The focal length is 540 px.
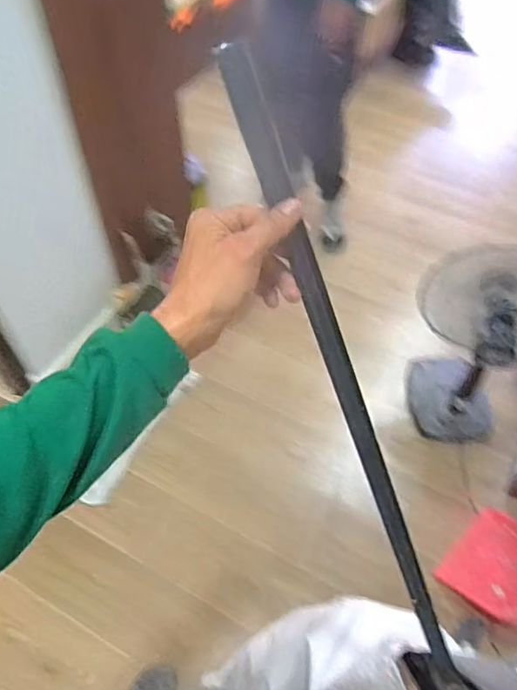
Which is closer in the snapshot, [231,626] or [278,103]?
[231,626]

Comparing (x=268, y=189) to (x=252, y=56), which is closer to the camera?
(x=252, y=56)

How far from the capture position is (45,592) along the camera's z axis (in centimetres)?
139.7

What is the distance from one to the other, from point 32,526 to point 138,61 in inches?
59.77

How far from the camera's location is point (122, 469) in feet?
5.40

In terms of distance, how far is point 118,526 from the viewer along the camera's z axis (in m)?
1.53

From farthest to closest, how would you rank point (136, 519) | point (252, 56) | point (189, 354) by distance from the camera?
point (252, 56), point (136, 519), point (189, 354)

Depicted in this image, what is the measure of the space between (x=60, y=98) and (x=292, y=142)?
37.60 inches

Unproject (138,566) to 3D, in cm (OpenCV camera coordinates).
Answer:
(-33.1, 61.5, 147.9)

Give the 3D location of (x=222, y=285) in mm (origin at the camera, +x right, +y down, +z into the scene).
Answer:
(-24, -40, 377)

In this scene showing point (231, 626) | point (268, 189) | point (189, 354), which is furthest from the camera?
point (268, 189)

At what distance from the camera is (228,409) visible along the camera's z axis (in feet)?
5.48

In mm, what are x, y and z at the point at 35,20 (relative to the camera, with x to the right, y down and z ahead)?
(-503, -730, 1298)

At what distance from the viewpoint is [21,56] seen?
1294 millimetres

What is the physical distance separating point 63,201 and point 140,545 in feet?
3.14

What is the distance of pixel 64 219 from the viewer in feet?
4.92

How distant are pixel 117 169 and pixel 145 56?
315 mm

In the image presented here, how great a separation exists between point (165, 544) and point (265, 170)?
1.52 metres

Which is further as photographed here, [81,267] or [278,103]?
[278,103]

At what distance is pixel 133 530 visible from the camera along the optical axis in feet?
5.01

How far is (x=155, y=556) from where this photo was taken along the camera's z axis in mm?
1490

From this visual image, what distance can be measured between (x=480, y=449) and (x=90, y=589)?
47.92 inches

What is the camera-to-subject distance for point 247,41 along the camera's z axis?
1.95 meters
